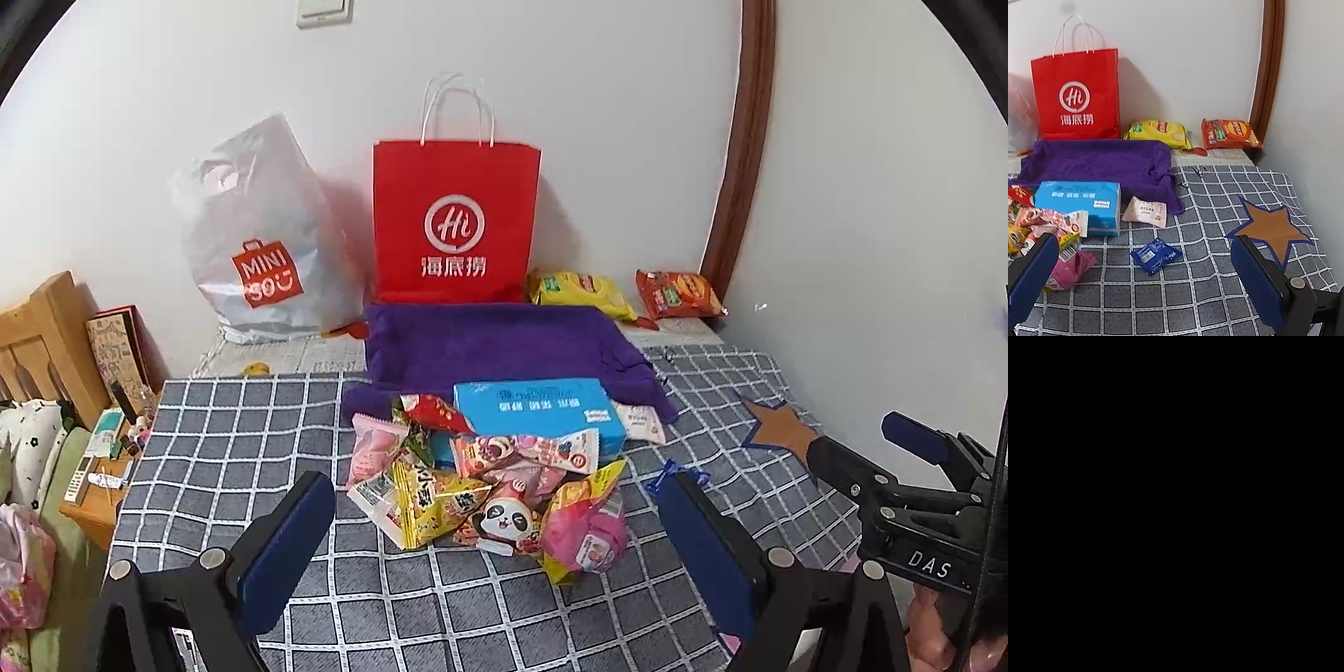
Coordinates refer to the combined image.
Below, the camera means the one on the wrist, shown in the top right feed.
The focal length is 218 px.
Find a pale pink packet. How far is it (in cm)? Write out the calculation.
Pixel: (1146, 212)
Opposite edges: (1126, 208), (1166, 216)
Span in the image = sqrt((1166 - 1126)^2 + (216 - 208)^2) = 41 px
Real span: about 7.7 cm
Distance = focal length * real span / span in the image = 218 * 7.7 / 41 = 40.9 cm
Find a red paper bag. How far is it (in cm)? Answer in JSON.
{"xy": [1077, 97], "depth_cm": 53.0}
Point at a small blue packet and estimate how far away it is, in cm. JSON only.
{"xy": [1154, 254], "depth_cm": 31.9}
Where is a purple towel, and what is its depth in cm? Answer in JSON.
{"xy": [1098, 161], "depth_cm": 54.8}
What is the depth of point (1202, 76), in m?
0.620
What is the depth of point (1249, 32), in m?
0.527
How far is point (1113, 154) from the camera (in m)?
0.575
